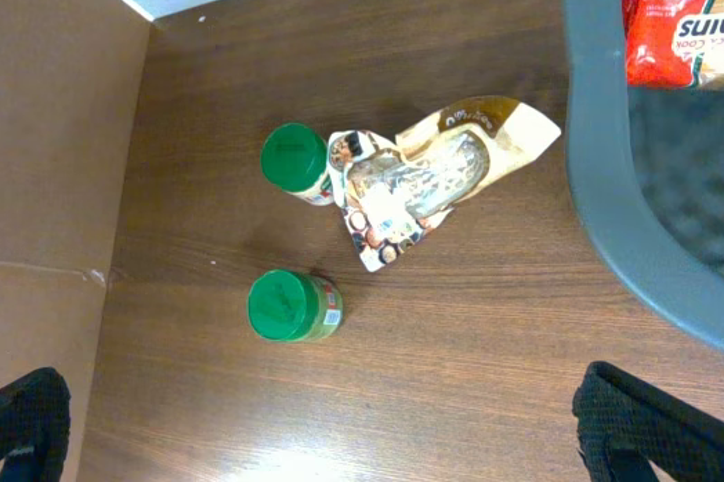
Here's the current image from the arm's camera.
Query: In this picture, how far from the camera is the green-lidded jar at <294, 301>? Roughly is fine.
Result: Estimated at 41 cm.
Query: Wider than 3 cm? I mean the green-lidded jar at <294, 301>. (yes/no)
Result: Yes.
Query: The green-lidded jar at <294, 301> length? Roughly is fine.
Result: I'd put the green-lidded jar at <294, 301> at 9 cm.
